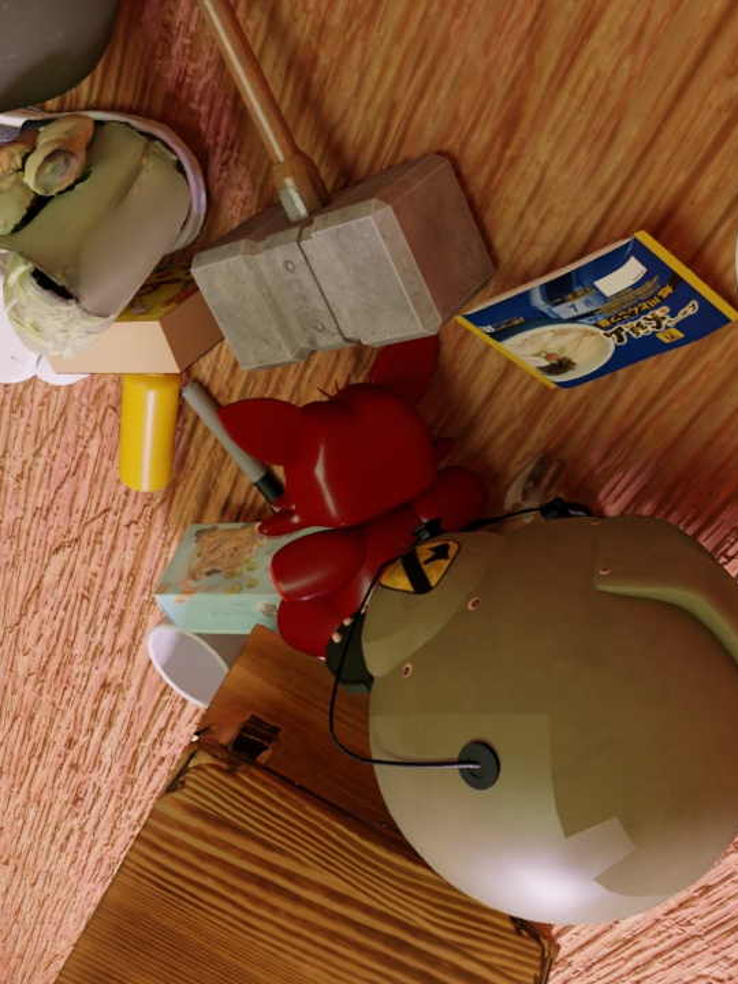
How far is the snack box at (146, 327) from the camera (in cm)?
87.4
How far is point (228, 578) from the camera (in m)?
0.930
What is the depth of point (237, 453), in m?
0.956
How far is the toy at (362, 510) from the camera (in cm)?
81.7
